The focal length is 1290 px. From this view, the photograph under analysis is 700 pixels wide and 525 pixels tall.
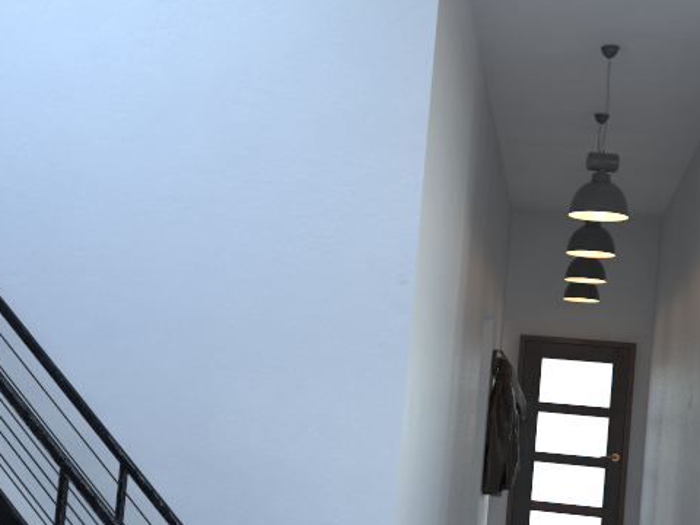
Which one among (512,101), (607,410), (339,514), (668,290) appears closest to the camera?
(339,514)

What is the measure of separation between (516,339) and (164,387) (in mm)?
7426

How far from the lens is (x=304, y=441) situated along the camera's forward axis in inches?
183

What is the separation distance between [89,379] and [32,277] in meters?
0.46

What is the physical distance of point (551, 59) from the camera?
697 centimetres

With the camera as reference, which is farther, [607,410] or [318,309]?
[607,410]

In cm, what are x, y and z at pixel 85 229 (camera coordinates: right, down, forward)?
(-101, -13, 487)

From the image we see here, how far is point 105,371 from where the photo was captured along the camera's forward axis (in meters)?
4.79

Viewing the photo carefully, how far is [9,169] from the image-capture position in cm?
495

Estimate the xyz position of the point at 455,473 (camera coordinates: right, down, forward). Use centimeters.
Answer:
(60, 119, 732)

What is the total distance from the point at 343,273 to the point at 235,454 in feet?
2.52

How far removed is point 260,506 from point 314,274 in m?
0.86

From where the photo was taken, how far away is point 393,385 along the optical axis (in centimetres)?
462

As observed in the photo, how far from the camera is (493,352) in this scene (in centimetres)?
1031

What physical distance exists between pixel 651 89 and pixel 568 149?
1.75 m

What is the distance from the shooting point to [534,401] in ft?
38.4

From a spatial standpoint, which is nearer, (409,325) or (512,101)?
(409,325)

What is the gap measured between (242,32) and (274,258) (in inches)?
34.2

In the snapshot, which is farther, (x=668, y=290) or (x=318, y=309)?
(x=668, y=290)

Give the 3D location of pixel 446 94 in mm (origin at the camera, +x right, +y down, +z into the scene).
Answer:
(390, -681, 5317)

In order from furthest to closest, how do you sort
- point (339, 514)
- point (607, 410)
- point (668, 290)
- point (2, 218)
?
point (607, 410), point (668, 290), point (2, 218), point (339, 514)

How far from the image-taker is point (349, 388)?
15.2ft

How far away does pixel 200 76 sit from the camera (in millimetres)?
4879
